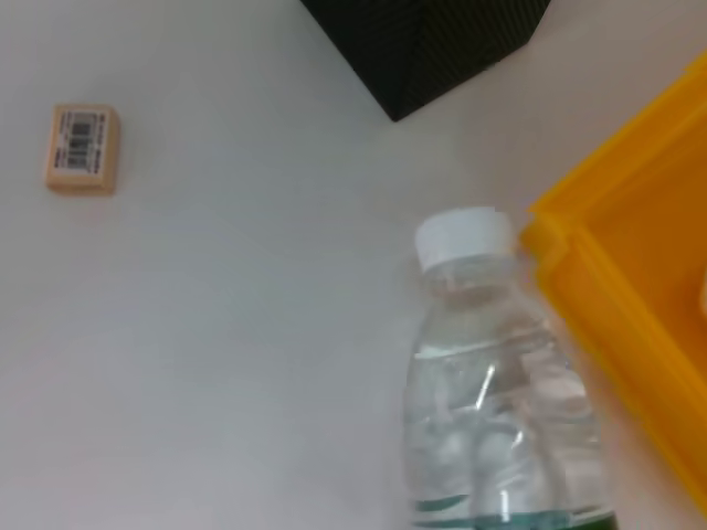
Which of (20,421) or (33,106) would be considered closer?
(20,421)

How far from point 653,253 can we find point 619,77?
0.255 ft

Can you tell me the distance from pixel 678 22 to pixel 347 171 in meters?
0.162

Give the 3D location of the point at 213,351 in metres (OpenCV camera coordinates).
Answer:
(-0.052, 0.030, 0.237)

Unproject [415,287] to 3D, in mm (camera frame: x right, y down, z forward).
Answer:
(20, 8, 250)

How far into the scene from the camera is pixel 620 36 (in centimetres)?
28.9

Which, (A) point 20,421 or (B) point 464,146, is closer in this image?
(A) point 20,421

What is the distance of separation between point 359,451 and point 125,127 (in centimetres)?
15.1

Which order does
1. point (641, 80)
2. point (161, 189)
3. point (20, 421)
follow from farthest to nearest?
point (641, 80) > point (161, 189) > point (20, 421)

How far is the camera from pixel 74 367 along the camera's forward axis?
232 mm

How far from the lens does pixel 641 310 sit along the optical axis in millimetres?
191

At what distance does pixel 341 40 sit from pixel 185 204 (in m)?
0.090

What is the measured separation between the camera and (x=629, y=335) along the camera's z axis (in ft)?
0.643

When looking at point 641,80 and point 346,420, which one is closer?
point 346,420

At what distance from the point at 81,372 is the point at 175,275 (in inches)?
1.79

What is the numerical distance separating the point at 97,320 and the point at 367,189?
10.9 centimetres

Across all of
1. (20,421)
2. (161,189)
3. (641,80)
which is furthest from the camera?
(641,80)

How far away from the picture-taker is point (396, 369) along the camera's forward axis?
0.788 feet

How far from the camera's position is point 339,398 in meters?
0.236

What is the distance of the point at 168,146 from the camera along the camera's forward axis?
0.258 metres

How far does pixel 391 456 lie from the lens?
231 millimetres

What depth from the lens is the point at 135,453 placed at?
22.5 cm

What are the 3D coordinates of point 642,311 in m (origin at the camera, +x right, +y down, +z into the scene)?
(0.079, 0.013, 0.190)
